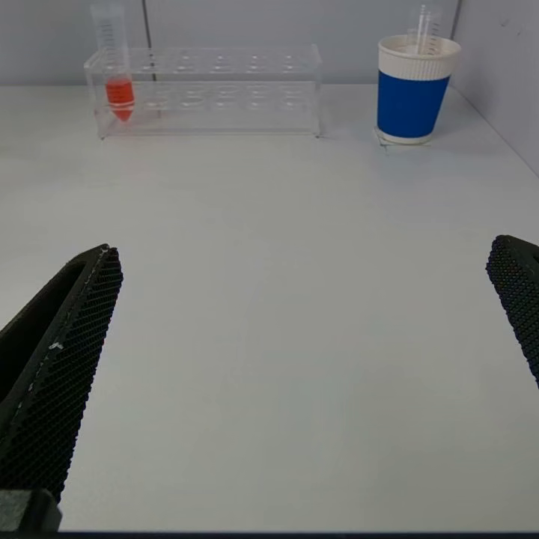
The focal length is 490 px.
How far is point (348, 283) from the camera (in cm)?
33.3
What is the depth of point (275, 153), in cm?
48.8
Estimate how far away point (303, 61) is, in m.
0.622
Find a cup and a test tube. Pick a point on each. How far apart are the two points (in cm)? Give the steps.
Cup: at (415, 73), depth ≈ 44.9 cm
Test tube: at (108, 25), depth ≈ 48.2 cm
Offset in the image plane ≈ 30.1 cm
Depth offset = 48.2 - 44.9 = 3.3 cm
Total distance = √(offset in the image plane² + depth offset²) = √(30.1² + 3.3²) = 30.3 cm
